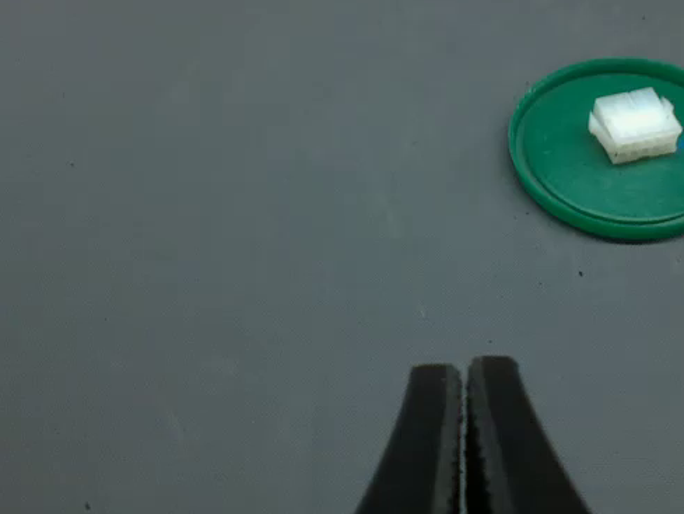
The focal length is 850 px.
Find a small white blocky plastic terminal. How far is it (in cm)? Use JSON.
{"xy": [635, 125], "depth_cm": 30.5}
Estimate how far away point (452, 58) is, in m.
0.359
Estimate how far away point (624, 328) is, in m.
0.266
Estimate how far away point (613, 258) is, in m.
0.284
